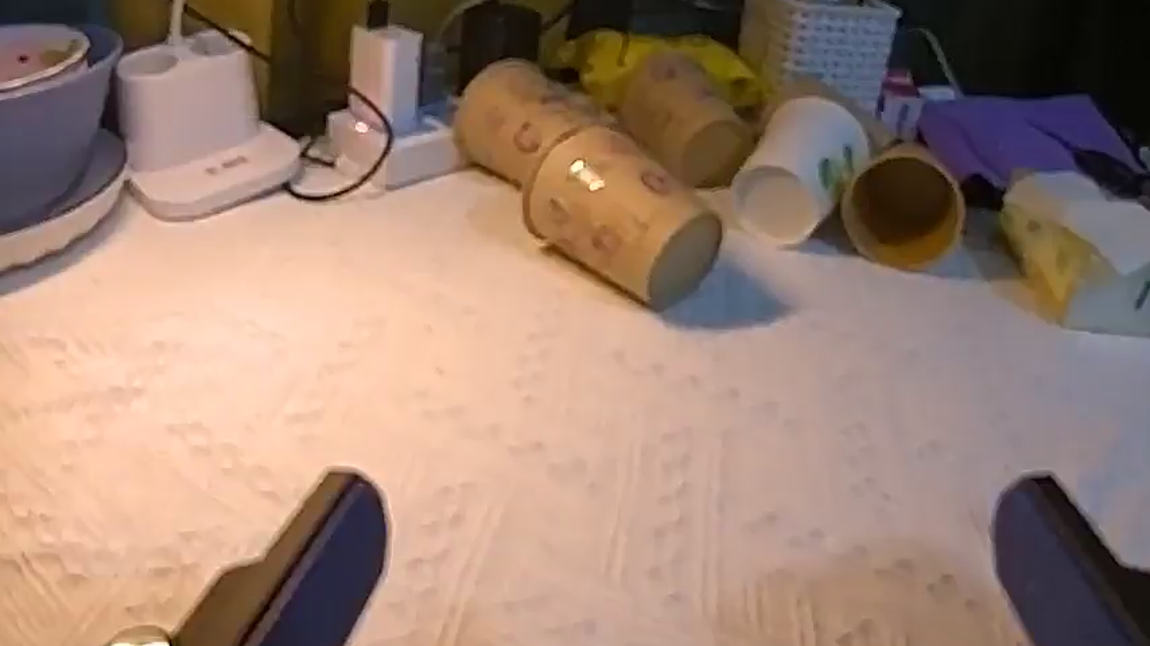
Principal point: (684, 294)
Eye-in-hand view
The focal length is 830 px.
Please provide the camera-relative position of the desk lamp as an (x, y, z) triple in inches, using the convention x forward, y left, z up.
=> (16.8, 11.1, 2.7)
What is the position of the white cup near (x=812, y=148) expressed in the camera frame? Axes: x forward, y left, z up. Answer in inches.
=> (18.7, -3.0, 2.7)
